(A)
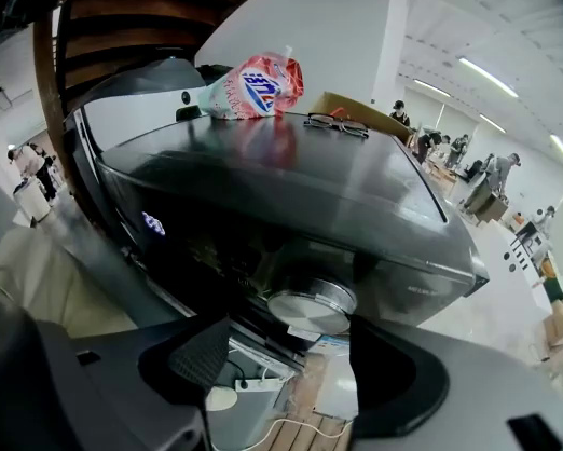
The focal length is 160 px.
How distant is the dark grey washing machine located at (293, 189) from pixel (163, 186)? About 0.113 metres.
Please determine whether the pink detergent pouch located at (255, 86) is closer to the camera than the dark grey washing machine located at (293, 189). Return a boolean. False
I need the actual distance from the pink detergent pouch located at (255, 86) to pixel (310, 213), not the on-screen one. About 0.434 metres.
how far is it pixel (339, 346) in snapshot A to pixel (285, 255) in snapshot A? About 0.179 metres.
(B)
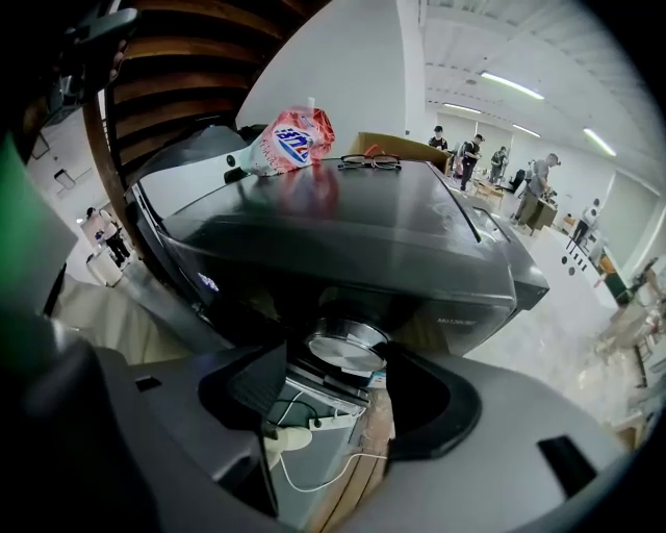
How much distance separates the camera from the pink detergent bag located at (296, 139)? About 0.357 metres.
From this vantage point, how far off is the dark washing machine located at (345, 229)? About 0.113 metres.
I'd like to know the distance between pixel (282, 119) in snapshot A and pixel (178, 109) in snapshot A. About 0.437 metres.
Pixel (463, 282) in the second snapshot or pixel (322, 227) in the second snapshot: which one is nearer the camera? Pixel (463, 282) in the second snapshot.
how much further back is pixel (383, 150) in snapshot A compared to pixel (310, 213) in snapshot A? About 0.151 metres.
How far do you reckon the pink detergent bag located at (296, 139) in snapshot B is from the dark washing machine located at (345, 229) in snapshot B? About 0.418 metres.
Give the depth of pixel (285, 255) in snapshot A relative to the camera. About 0.104 metres.
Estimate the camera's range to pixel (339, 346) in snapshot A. About 0.179 metres.
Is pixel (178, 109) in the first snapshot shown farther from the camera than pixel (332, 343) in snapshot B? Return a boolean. True
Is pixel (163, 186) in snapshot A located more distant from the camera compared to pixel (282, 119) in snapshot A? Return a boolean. False
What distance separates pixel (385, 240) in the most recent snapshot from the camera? About 0.112 metres.
